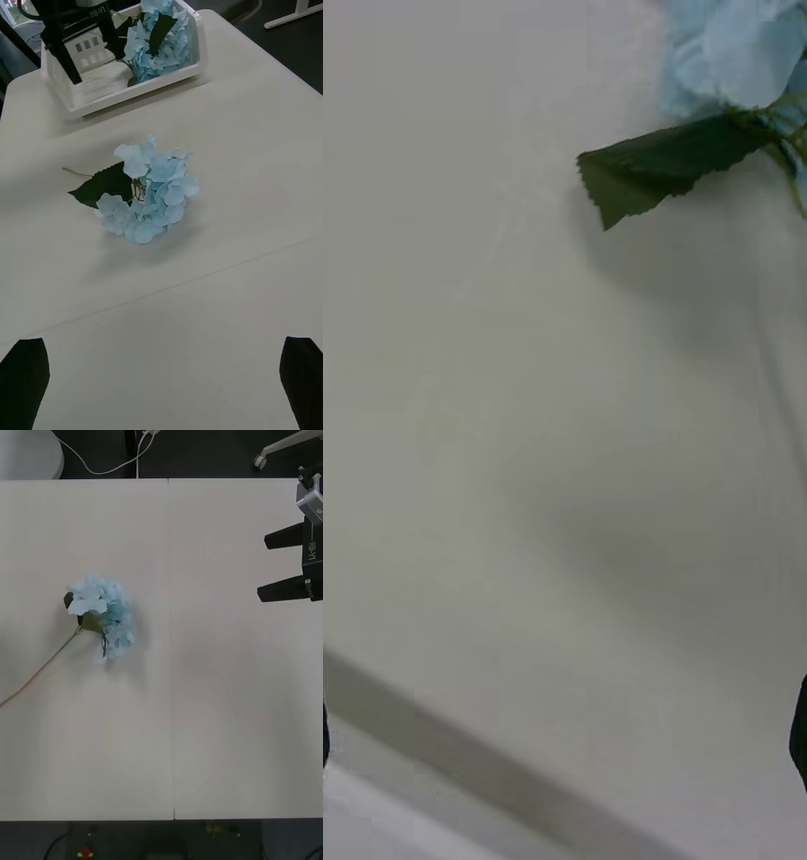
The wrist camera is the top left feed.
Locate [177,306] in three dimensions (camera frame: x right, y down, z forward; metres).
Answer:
(0.025, 0.118, 0.345)

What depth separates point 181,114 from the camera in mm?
575

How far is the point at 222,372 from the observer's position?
292 mm

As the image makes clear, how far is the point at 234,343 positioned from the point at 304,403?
0.806 feet

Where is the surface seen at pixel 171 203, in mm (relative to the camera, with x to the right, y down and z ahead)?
(19, -16, 361)

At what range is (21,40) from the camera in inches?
45.87

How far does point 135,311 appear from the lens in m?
0.353

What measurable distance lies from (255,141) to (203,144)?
9.4 centimetres

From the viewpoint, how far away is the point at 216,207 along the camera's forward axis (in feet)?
1.374

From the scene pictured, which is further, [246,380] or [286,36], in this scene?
[286,36]

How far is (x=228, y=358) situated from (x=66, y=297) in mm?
237

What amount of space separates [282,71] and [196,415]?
662 millimetres

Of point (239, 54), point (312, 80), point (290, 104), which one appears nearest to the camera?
point (290, 104)

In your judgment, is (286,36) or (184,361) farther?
(286,36)

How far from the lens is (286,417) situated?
0.259 m

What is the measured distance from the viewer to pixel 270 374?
0.924 ft

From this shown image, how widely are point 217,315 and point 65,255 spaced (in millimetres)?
255

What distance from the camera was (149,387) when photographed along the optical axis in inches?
11.79

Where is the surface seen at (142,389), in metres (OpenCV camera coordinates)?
(-0.018, 0.200, 0.300)

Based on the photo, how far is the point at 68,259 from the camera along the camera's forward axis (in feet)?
1.394

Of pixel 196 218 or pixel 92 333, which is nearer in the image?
pixel 92 333

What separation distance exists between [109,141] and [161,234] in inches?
10.95

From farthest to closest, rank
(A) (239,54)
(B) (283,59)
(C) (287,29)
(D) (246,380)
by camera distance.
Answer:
(C) (287,29)
(B) (283,59)
(A) (239,54)
(D) (246,380)
